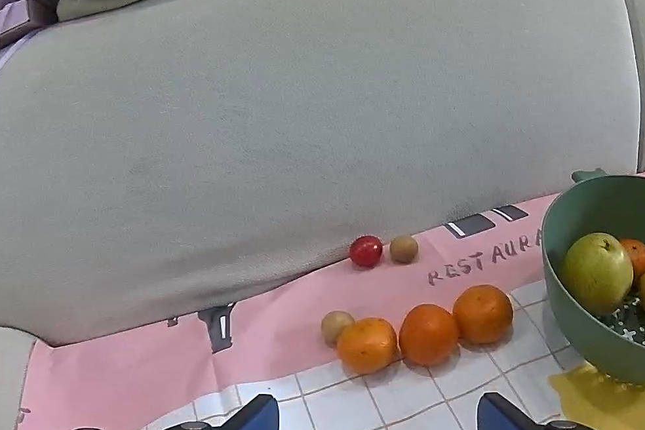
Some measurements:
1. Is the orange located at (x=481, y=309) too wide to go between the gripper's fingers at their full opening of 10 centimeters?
No
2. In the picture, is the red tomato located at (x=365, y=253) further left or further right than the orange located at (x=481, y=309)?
Left
